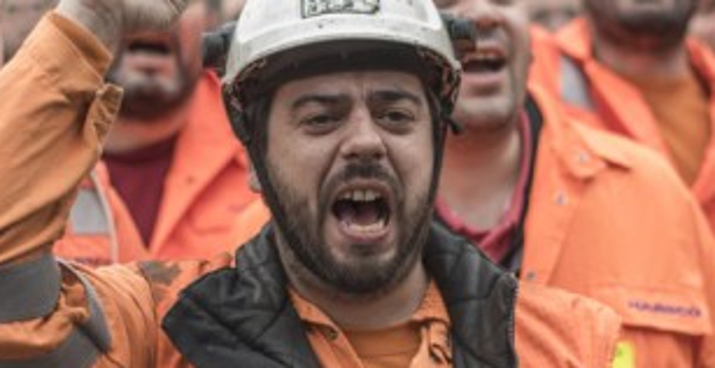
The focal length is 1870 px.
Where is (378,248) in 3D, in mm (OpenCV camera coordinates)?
(38, 116, 3387)

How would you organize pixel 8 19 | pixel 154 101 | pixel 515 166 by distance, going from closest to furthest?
pixel 515 166, pixel 154 101, pixel 8 19

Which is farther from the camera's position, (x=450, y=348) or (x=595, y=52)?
(x=595, y=52)

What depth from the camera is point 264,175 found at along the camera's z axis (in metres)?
3.49

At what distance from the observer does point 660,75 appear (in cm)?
593

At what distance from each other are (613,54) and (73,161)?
10.3 feet

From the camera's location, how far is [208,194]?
5.56m

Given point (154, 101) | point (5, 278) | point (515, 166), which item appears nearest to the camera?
point (5, 278)

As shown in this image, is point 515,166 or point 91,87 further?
point 515,166

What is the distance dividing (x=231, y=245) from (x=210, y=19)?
2.06 m

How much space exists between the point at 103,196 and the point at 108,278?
45.4 inches

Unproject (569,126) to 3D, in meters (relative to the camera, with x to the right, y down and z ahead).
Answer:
(0.55, -0.15, 4.83)

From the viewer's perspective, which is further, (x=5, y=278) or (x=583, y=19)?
(x=583, y=19)

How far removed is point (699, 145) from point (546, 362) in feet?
8.07

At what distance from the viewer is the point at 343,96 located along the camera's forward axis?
134 inches

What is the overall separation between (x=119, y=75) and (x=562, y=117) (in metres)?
1.52

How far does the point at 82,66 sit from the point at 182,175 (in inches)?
94.8

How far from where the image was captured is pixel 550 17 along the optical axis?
8.64 meters

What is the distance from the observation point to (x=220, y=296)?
11.2 ft

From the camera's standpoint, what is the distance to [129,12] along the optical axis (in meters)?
3.27

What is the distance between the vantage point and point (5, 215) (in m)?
3.04

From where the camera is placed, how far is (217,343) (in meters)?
3.35

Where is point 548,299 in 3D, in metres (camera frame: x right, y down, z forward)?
(0.37, 0.22, 3.57)
